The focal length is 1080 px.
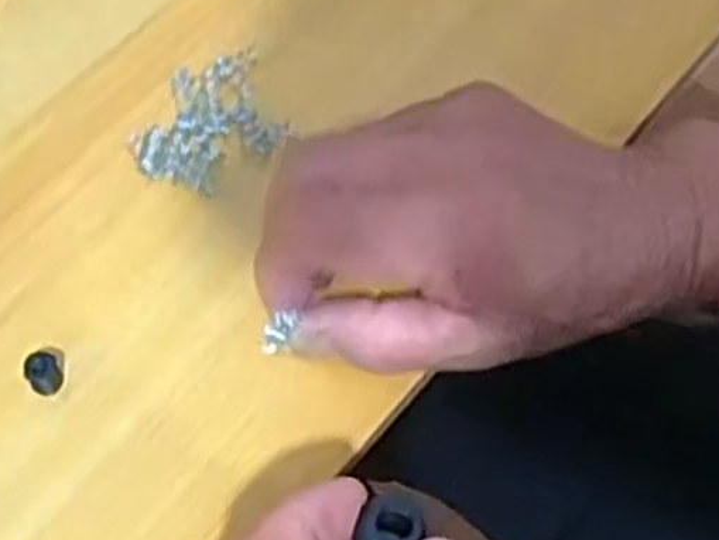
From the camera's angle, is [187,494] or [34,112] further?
[34,112]

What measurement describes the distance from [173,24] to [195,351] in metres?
0.129

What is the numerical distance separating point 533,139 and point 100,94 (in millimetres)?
154

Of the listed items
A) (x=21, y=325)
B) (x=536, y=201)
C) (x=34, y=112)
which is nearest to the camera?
(x=536, y=201)

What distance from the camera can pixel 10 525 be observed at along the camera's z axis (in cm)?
30.4

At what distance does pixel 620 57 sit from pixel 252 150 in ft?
0.456

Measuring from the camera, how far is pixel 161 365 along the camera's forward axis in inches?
12.90

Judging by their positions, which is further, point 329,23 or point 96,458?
point 329,23

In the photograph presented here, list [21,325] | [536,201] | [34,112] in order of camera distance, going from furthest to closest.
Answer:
[34,112], [21,325], [536,201]

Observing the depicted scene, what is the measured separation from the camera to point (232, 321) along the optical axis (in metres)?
0.333

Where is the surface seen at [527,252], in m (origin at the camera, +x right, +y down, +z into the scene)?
(0.045, -0.005, 0.295)

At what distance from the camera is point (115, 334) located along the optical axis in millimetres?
331

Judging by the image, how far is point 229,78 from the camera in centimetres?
37.6

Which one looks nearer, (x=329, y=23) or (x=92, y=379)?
(x=92, y=379)

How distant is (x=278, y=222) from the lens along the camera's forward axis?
30.2cm

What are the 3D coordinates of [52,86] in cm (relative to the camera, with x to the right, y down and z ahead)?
(-10.5, -6.3, 37.4)

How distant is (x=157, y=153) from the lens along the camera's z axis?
356 mm

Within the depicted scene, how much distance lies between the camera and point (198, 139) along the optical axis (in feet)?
1.191

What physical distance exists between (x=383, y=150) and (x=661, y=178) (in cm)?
8.0

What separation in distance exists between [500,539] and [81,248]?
251 mm

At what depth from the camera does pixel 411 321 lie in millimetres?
309

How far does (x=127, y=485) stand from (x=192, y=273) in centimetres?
7.0

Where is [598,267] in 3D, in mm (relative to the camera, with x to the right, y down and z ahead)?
(65, 0, 301)
